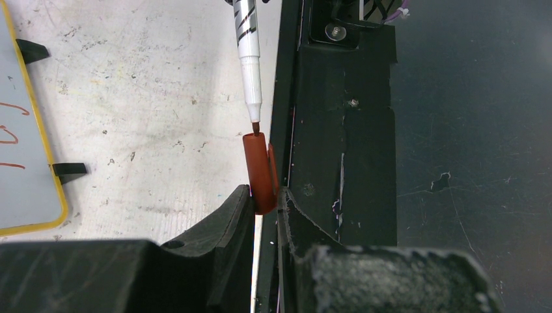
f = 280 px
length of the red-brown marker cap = 3.8 centimetres
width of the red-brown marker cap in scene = 1.3 centimetres
